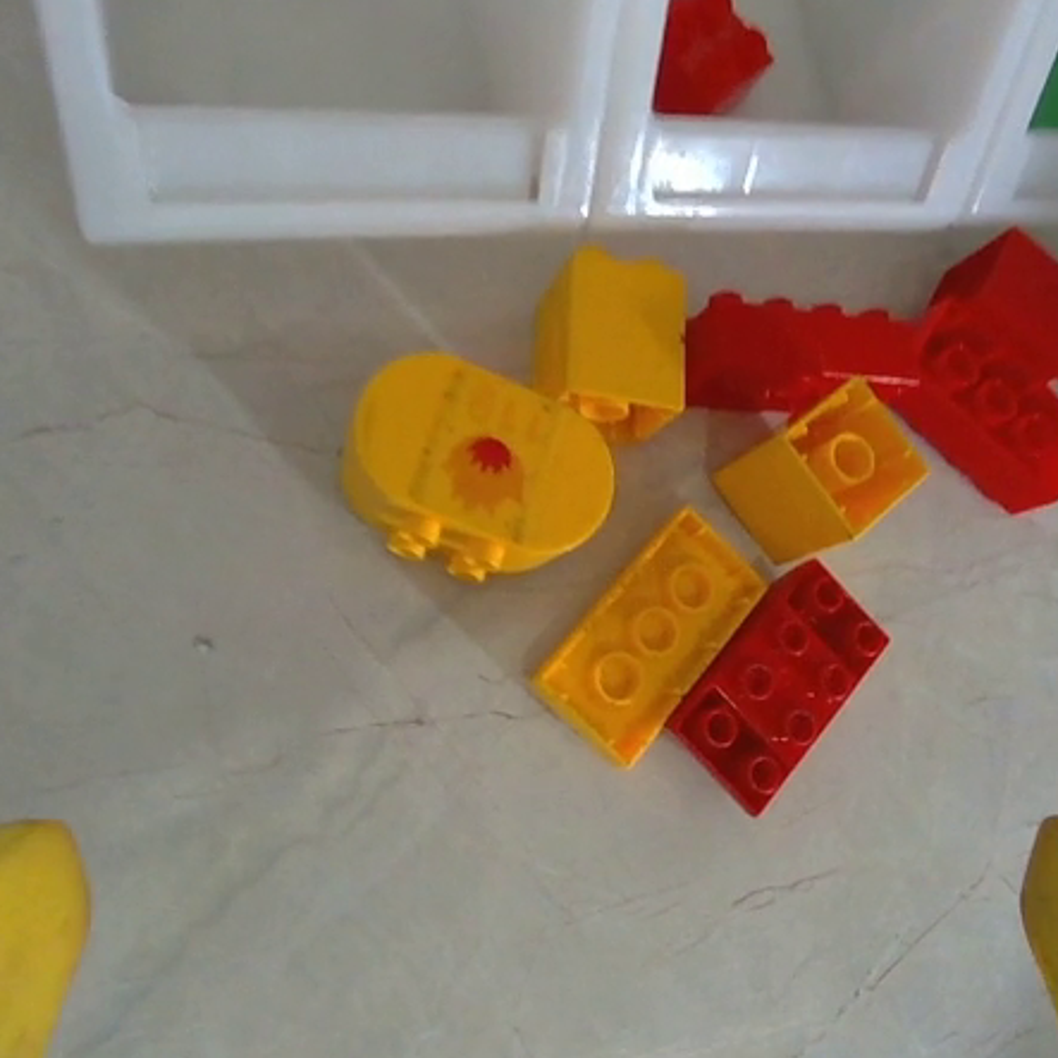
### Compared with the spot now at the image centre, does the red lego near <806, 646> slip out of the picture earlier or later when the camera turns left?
Earlier.

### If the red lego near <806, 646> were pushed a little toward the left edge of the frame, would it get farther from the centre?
No.

